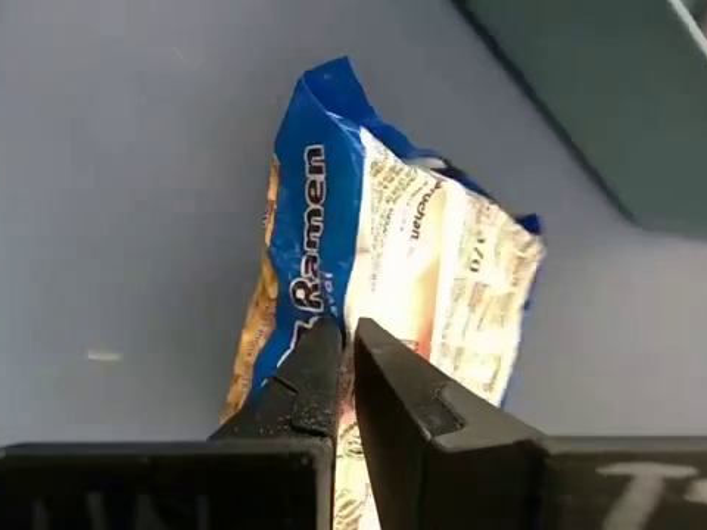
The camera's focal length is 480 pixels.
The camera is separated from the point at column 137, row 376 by 0.16m.
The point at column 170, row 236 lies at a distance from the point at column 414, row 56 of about 0.11m.
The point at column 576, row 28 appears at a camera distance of 0.14m.
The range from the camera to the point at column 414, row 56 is 0.18m.
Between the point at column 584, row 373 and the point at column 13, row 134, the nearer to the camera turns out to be the point at column 13, row 134.
